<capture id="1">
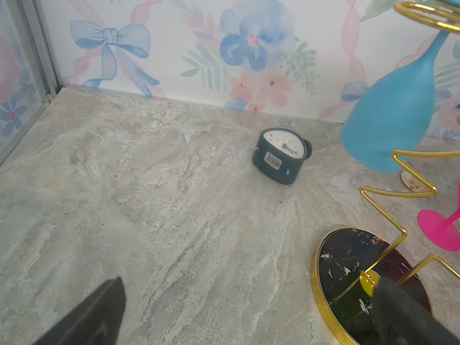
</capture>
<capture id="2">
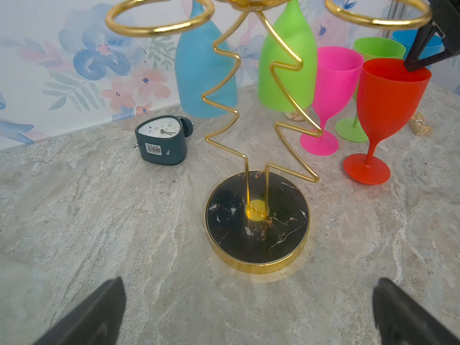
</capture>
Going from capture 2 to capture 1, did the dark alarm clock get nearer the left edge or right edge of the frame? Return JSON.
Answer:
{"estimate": "right edge"}
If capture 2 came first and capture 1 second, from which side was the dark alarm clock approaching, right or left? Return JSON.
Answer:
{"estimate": "left"}
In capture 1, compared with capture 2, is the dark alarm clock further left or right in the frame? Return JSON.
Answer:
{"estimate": "right"}
